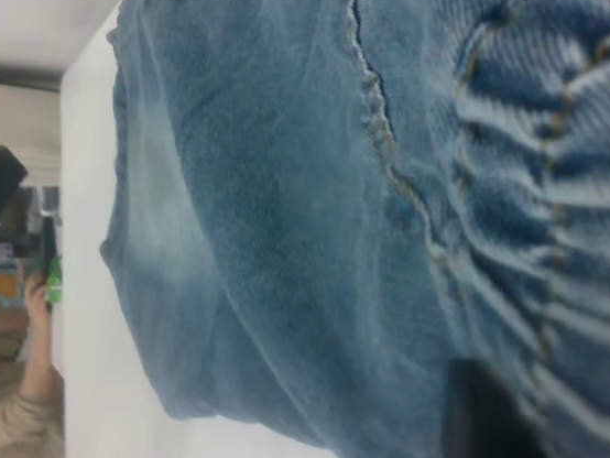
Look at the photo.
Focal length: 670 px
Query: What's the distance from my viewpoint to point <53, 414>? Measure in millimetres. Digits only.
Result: 1789
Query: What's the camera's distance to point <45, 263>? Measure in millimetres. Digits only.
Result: 1678
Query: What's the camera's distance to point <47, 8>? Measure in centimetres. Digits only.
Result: 70.0
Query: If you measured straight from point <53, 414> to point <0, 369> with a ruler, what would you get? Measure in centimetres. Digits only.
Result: 26.1
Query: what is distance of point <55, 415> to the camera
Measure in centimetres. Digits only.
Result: 179.6
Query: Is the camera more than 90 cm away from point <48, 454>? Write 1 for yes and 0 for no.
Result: 1
